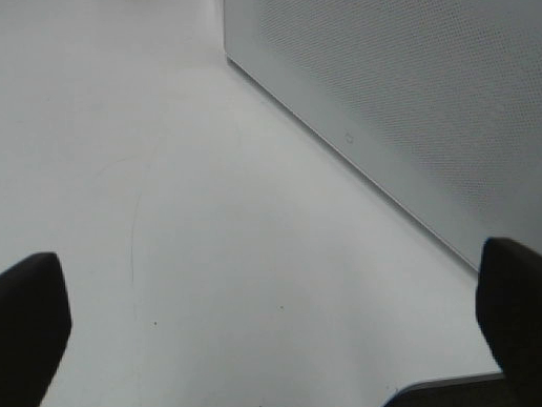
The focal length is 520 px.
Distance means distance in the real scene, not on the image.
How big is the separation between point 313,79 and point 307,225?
12.0 centimetres

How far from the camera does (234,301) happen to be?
373 millimetres

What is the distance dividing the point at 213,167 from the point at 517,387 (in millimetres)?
353

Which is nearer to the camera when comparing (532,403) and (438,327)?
(532,403)

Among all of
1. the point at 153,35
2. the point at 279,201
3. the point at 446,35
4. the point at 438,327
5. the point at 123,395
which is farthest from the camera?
the point at 153,35

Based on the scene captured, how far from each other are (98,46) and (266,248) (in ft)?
0.958

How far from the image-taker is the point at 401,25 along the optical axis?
315 millimetres

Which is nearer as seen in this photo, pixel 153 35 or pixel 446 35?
pixel 446 35

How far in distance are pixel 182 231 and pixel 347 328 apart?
14.2 cm

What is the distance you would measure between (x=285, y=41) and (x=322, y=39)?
0.164ft

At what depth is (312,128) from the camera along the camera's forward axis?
462 millimetres

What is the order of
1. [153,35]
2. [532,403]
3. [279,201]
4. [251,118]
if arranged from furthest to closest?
1. [153,35]
2. [251,118]
3. [279,201]
4. [532,403]

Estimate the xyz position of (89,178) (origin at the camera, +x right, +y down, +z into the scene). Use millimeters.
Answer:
(-149, -21, 429)

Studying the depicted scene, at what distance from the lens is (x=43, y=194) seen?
41.7cm

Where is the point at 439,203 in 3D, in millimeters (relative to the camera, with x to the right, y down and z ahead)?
(122, 0, 376)

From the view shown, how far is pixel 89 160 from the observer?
1.443 ft

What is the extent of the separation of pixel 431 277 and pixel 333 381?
11.0 centimetres

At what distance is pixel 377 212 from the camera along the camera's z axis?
424 millimetres

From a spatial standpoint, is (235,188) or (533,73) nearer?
(533,73)

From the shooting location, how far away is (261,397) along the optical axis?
337 millimetres

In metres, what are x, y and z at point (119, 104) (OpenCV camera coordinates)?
(-0.142, -0.092, 0.480)

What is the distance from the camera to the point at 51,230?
0.398 m

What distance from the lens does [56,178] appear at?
0.427 meters
